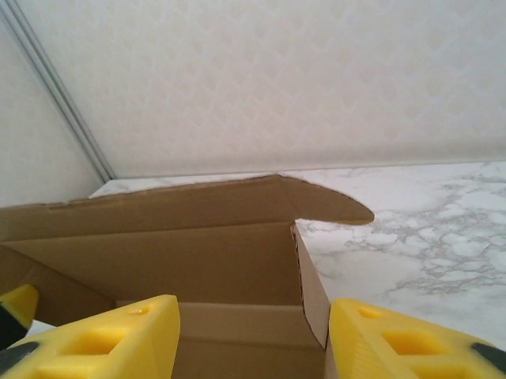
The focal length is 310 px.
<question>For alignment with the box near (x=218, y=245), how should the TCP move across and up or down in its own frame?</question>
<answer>Left by 1.0in and down by 2.0in</answer>
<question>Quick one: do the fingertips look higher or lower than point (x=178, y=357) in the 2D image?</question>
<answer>Higher</answer>
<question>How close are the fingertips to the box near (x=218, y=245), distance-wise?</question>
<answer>Roughly 4.9in</answer>
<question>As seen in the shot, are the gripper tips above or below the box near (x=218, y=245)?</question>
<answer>Below</answer>
